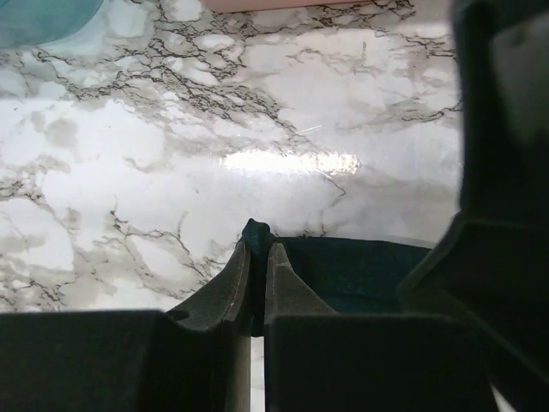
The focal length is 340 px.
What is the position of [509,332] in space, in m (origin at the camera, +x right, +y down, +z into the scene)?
(0.052, 0.027, 0.074)

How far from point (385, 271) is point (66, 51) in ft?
0.855

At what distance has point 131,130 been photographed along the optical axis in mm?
226

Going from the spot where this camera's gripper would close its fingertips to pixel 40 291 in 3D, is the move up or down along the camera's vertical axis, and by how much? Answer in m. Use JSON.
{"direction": "down", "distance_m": 0.043}

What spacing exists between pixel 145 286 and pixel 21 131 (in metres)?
0.151

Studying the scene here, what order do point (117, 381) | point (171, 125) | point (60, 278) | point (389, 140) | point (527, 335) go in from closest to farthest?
point (117, 381)
point (527, 335)
point (389, 140)
point (171, 125)
point (60, 278)

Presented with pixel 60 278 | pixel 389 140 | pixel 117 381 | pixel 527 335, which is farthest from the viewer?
pixel 60 278

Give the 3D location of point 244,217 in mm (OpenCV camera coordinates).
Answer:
(-20, 5, 209)

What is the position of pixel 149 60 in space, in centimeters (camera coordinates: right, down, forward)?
(-8.4, -9.9, 22.0)

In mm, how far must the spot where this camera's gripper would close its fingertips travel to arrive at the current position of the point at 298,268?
54

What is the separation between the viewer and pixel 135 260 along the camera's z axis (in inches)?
9.06

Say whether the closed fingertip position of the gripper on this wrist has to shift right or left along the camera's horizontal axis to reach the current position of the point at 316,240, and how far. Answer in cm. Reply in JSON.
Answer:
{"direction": "right", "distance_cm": 2.9}

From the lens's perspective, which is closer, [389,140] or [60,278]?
[389,140]

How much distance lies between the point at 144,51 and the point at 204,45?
1.71 inches

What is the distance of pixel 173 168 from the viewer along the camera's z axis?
0.219 m

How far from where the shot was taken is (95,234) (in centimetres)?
23.7

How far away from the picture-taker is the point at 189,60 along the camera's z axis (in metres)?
0.213

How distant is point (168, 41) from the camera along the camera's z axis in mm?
216

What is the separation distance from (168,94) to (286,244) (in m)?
0.123

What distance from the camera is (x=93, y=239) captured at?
0.238m

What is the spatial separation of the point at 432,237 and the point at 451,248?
114 mm

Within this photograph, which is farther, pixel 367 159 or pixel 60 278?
pixel 60 278

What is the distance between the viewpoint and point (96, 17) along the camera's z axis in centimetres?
22.8

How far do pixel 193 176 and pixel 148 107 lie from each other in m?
0.056

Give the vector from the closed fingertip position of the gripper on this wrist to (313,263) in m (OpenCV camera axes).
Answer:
(0.028, 0.012, 0.046)

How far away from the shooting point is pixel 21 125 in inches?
9.78
